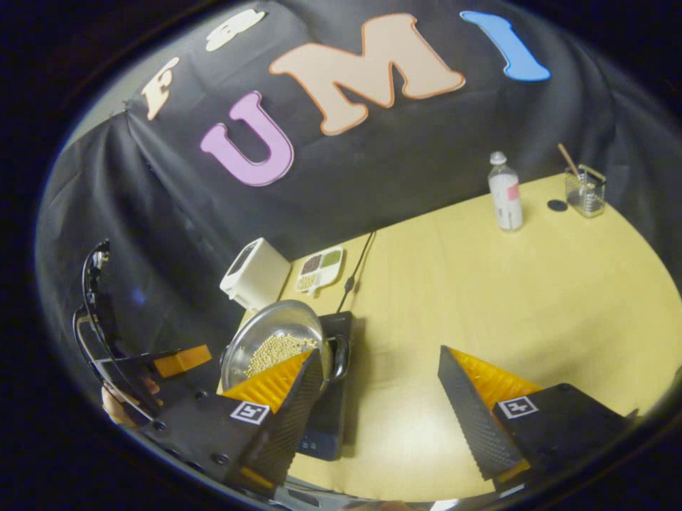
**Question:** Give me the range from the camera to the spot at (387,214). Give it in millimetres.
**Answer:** 630 millimetres

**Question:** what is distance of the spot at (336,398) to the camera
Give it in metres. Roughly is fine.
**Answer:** 0.29 metres

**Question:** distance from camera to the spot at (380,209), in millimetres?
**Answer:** 622 millimetres

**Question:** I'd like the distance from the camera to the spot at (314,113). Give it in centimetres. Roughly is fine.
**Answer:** 44 centimetres

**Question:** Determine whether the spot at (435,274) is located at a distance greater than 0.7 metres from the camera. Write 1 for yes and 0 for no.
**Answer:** 0

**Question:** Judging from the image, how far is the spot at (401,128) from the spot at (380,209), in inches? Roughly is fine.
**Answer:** 10 inches

